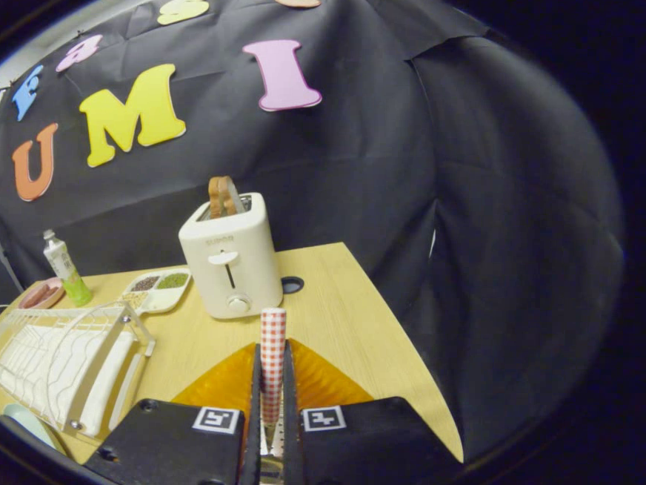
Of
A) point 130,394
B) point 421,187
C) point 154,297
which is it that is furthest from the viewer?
point 421,187

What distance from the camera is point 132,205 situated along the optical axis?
1.638 ft

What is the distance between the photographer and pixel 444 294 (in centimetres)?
71.4

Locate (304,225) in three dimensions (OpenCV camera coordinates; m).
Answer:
(-0.052, -0.053, 0.663)

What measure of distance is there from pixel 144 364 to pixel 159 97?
27.67 inches

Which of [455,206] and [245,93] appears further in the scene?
[455,206]

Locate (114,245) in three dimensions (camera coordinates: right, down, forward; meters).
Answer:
(-0.621, 0.005, 0.517)

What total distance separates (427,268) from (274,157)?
663 millimetres

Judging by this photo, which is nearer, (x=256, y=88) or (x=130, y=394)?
(x=130, y=394)

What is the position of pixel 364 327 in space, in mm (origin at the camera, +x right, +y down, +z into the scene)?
(59, 127, 298)

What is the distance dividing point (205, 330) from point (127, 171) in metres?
0.55

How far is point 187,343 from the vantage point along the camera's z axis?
266 mm

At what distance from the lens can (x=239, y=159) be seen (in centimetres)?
54.8

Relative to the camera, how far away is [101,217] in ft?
1.55

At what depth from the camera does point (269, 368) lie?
4.39 inches

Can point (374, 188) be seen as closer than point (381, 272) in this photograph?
Yes

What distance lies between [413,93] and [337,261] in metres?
0.64

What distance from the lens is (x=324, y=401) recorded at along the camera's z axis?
0.08 metres

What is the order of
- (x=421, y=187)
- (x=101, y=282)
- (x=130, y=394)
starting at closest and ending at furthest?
(x=130, y=394)
(x=101, y=282)
(x=421, y=187)

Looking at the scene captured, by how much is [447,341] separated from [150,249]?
3.327 feet

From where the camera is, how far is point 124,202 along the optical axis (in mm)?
487

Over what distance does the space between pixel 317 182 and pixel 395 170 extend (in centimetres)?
24.1

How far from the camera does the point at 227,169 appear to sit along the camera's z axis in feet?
1.80
